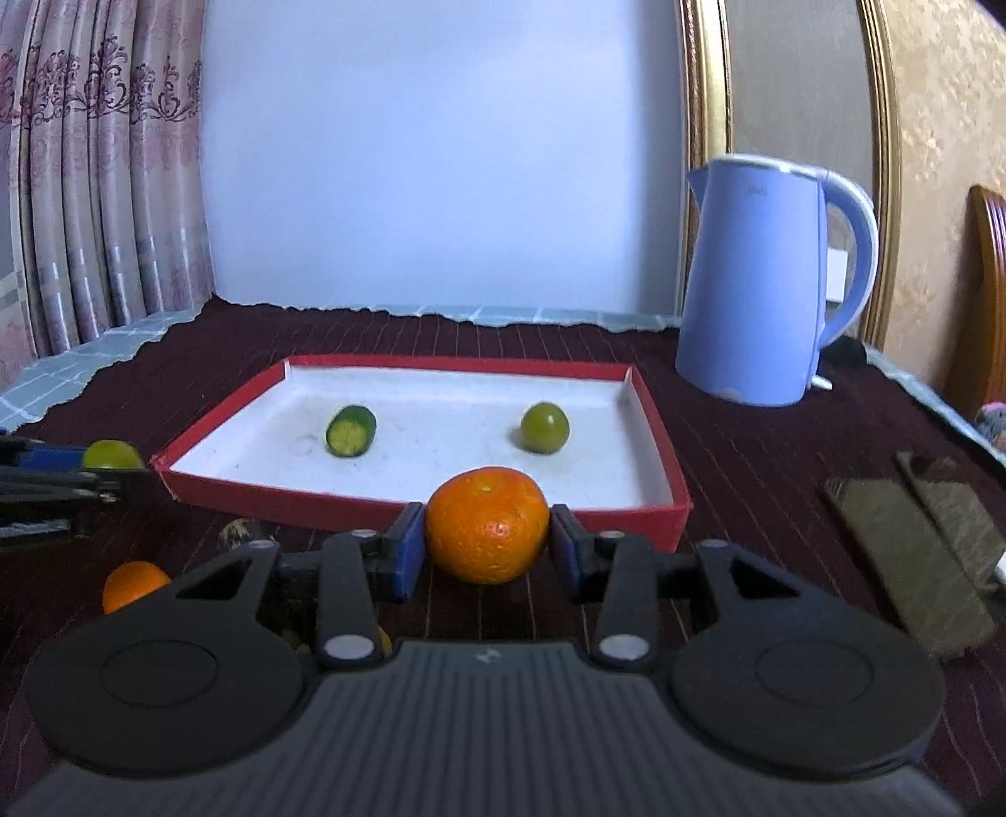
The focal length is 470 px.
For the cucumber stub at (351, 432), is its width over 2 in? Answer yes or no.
No
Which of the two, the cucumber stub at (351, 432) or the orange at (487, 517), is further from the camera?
cucumber stub
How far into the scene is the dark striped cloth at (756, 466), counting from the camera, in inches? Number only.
11.9
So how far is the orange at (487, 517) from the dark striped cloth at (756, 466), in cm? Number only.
26.6
